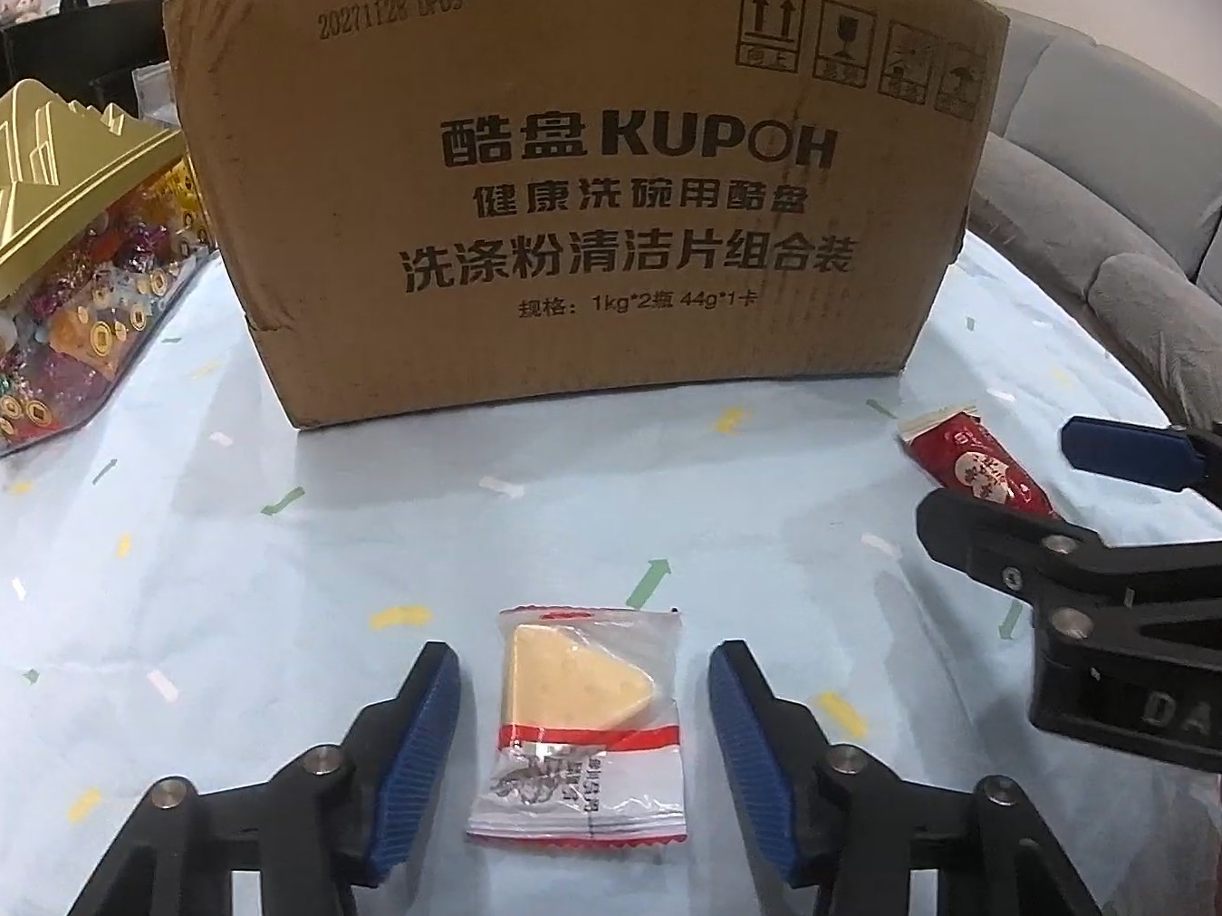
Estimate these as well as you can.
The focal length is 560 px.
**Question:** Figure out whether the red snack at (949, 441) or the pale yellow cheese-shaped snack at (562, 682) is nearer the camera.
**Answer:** The pale yellow cheese-shaped snack is closest.

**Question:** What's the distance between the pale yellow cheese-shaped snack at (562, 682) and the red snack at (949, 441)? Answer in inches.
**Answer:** Close to 5.7 in.

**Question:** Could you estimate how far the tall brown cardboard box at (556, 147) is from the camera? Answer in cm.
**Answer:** I'd estimate 11.4 cm.

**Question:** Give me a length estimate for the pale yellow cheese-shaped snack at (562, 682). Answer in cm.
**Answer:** It measures roughly 3.2 cm.

